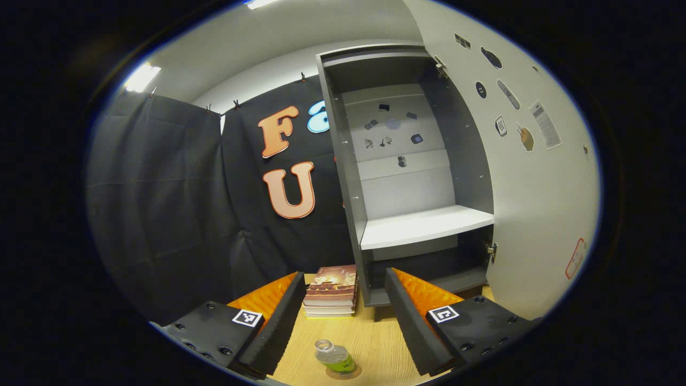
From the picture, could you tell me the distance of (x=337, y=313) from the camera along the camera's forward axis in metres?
0.455

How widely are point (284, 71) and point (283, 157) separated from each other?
0.849m

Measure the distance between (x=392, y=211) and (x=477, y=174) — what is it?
0.344 meters

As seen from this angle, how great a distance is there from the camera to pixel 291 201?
34.04 inches

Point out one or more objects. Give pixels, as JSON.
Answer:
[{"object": "wooden worktop", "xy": [369, 333]}]

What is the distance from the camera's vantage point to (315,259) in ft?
2.882

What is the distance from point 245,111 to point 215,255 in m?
1.048

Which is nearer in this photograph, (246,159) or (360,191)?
(360,191)

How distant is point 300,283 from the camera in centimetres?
12.5

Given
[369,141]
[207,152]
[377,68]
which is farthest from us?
[207,152]

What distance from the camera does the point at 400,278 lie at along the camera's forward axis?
0.388ft

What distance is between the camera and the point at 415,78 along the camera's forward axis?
516 mm

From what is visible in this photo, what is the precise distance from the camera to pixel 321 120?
32.47 inches

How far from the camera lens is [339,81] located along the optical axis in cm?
51.4

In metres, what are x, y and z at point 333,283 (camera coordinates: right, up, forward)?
(-0.036, -0.373, 0.544)

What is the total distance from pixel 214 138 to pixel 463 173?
132.9 centimetres

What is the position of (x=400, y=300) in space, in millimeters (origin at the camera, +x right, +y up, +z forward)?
(40, -83, 91)

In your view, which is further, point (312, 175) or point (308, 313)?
point (312, 175)
